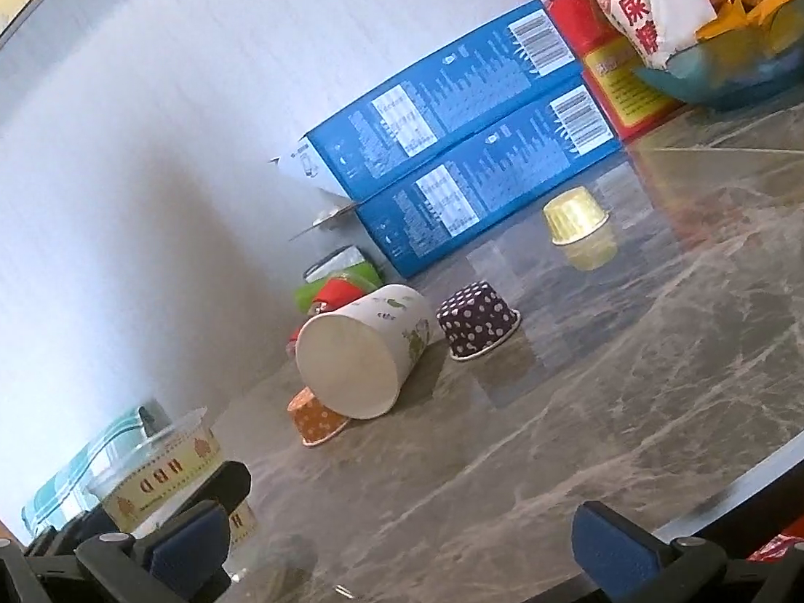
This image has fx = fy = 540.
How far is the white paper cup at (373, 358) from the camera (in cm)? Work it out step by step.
Physical size ≈ 6.5 cm
Edge pixels: (350, 303), (393, 405)
Apparent size = √((393 - 350)² + (405 - 303)²) = 111 px
Depth = focal length · physical size / apparent size = 540 · 6.5 / 111 = 31.6 cm
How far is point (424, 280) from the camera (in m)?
0.57
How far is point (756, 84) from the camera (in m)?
0.36
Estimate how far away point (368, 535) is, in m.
0.23
